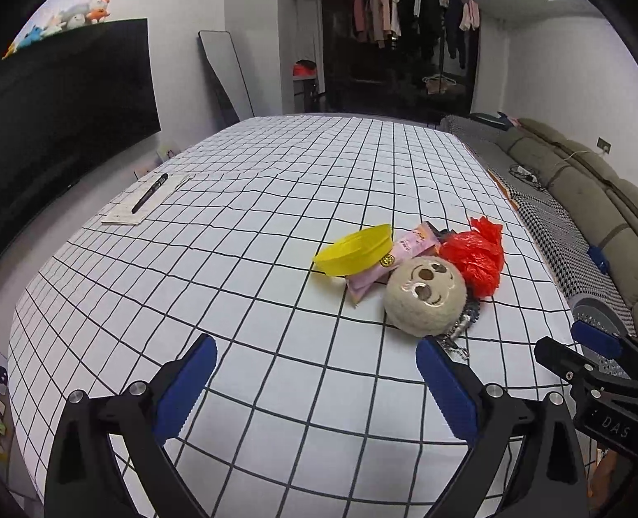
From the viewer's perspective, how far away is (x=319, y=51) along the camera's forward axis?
2668 millimetres

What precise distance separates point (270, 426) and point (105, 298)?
0.799 ft

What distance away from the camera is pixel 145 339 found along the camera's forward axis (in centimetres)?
18.4

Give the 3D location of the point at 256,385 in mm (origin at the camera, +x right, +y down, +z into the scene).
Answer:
(-45, 91, 162)

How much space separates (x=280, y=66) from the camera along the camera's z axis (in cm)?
174.3

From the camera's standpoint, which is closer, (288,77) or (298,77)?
(288,77)

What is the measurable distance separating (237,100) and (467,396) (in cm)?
252.8

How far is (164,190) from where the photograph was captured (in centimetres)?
41.3

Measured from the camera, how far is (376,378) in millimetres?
166

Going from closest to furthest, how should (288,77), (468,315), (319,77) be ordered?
(468,315) < (288,77) < (319,77)

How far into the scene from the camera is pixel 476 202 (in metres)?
0.369

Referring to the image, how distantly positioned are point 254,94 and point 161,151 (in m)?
1.086

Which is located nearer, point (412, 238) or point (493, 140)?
point (412, 238)

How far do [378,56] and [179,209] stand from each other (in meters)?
3.629

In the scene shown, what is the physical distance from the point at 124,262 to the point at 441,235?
16.12 inches

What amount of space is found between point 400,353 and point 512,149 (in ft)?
8.854

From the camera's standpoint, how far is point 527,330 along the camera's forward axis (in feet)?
0.596

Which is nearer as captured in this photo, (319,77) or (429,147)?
(429,147)

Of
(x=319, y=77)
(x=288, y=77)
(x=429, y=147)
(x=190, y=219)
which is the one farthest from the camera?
(x=319, y=77)

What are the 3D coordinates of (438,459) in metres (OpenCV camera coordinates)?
(0.080, 0.133, 0.114)

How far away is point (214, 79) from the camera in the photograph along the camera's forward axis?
5.458ft

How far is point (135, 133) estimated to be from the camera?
101.2cm

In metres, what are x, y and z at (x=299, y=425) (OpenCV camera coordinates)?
(-0.013, 0.110, 0.141)
